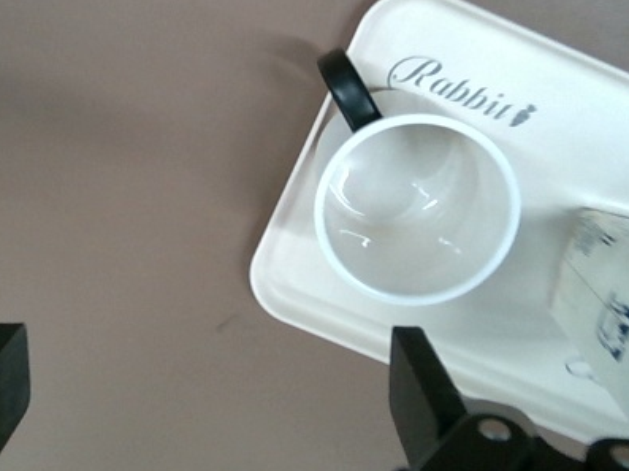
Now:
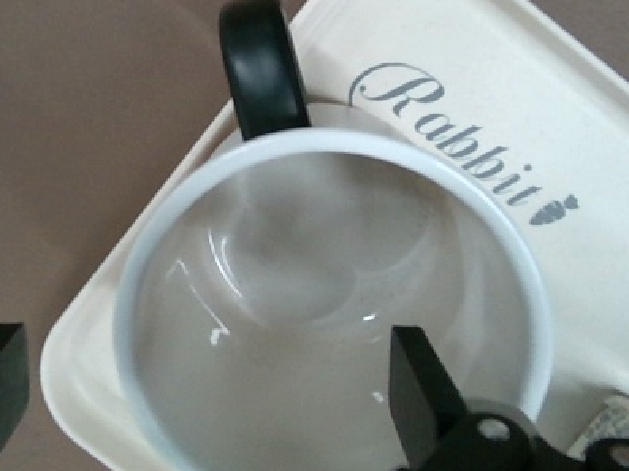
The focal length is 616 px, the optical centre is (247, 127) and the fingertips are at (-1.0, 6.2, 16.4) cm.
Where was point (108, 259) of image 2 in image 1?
[275, 212]
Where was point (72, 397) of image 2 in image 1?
[271, 296]
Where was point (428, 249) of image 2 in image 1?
[456, 157]
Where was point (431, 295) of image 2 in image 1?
[463, 182]
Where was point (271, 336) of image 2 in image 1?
[379, 228]
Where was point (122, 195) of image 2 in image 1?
[272, 174]
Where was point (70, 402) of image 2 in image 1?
[271, 299]
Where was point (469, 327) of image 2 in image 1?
[484, 194]
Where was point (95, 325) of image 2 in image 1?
[274, 252]
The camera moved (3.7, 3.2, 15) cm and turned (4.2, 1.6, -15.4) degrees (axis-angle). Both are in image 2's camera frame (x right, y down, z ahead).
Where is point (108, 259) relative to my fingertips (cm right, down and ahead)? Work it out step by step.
In image 1: (275, 212)
Lens distortion: small
Without the rotation = (275, 212) rotated by (-4.2, -1.6, 15.4) degrees = (228, 260)
Disparity in x = 228 - 108 = 120 px
Pixels from centre = 228 - 247 = -19 px
Depth = (focal length · move right - pixels from centre · move ahead) / disparity = (616 · 3.7 - (-19) · 15) / 120 = (2279.2 - (-285)) / 120 = 2564.2 / 120 = 21.4 cm
Right of the camera = (x - centre x) · depth / focal length = (108 - 247) · 21.4 / 616 = -4.8 cm
Down from the camera = (y - centre y) · depth / focal length = (259 - 127) · 21.4 / 616 = 4.6 cm
Offset = (right, down, depth) - fingertips = (-4.8, 4.6, 21.4) - (-1.0, 6.2, 16.4) = (-3.8, -1.6, 5.0) cm
If I closed now, would that point be between the fingertips? no
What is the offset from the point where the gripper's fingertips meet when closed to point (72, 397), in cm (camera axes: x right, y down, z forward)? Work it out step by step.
In image 1: (271, 296)
Lens distortion: small
Without the rotation = (271, 296) rotated by (-4.2, -1.6, 15.4) degrees = (201, 343)
Disparity in x = 201 - 72 = 129 px
Pixels from centre = 201 - 247 = -46 px
Depth = (focal length · move right - pixels from centre · move ahead) / disparity = (616 · 3.7 - (-46) · 15) / 129 = (2279.2 - (-690)) / 129 = 2969.2 / 129 = 23.0 cm
Right of the camera = (x - centre x) · depth / focal length = (72 - 247) · 23.0 / 616 = -6.5 cm
Down from the camera = (y - centre y) · depth / focal length = (397 - 127) · 23.0 / 616 = 10.1 cm
Offset = (right, down, depth) - fingertips = (-6.5, 10.1, 23.0) - (-1.0, 6.2, 16.4) = (-5.5, 3.9, 6.6) cm
If I closed now, would that point be between the fingertips? no
